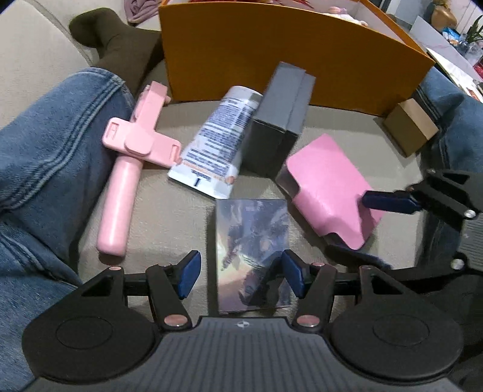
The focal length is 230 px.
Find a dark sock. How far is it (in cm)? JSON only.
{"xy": [115, 39], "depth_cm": 23.5}
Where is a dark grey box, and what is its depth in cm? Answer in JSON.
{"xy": [281, 121], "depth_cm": 13.9}
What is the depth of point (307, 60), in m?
0.18
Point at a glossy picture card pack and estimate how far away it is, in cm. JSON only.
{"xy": [252, 229], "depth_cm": 16.7}
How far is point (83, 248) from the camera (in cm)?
17.0
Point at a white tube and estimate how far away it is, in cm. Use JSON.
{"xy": [217, 142], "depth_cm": 19.3}
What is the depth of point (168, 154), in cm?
19.4
